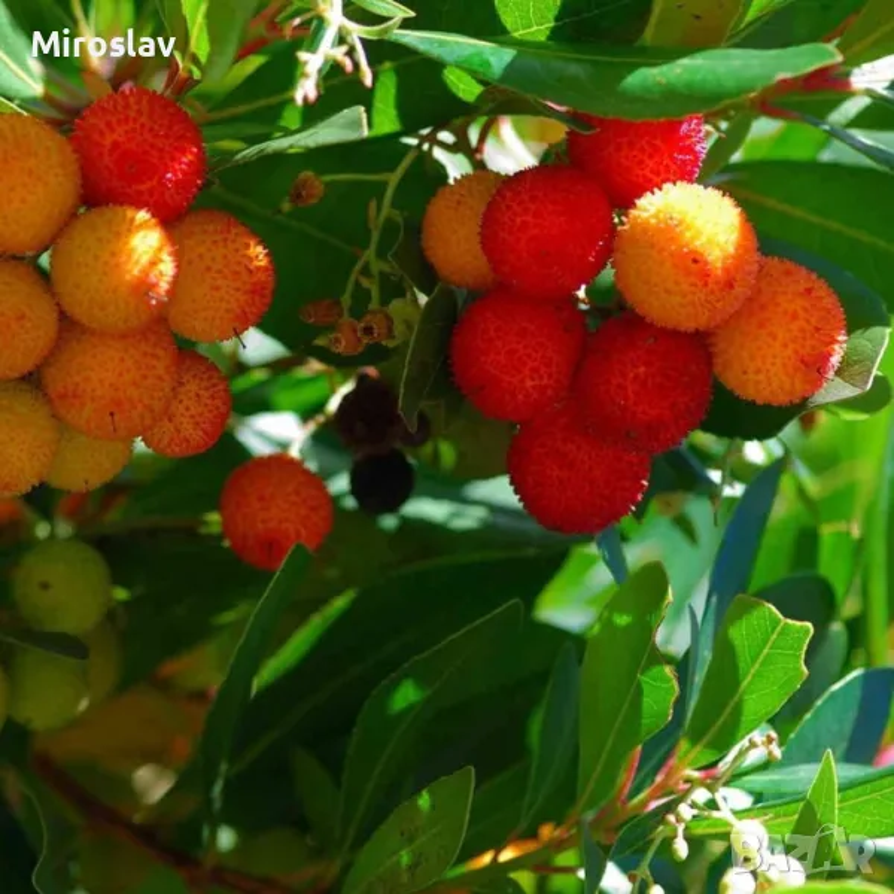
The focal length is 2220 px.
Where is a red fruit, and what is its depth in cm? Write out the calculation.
Pixel: (644, 383)
Endpoints: (581, 365), (709, 403)
Apparent size = √((709 - 581)² + (403 - 365)²) = 134 px
True size ≈ 2.0 cm
Depth = focal length × true size / apparent size = 2220 × 2.0 / 134 = 33.1 cm
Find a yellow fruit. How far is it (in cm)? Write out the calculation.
Pixel: (686, 257)
Endpoints: (681, 330), (690, 184)
Apparent size = √((690 - 681)² + (330 - 184)²) = 146 px
True size ≈ 2.1 cm
Depth = focal length × true size / apparent size = 2220 × 2.1 / 146 = 31.9 cm
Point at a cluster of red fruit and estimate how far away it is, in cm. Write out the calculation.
Pixel: (632, 340)
Endpoints: (435, 268), (841, 358)
Apparent size = √((841 - 435)² + (358 - 268)²) = 416 px
True size ≈ 6.1 cm
Depth = focal length × true size / apparent size = 2220 × 6.1 / 416 = 32.6 cm
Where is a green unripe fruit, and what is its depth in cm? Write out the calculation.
Pixel: (63, 587)
Endpoints: (14, 580), (111, 595)
Apparent size = √((111 - 14)² + (595 - 580)²) = 98 px
True size ≈ 1.6 cm
Depth = focal length × true size / apparent size = 2220 × 1.6 / 98 = 36.2 cm
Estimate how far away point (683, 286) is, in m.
0.320
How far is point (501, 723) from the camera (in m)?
0.387
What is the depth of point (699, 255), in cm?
31.7
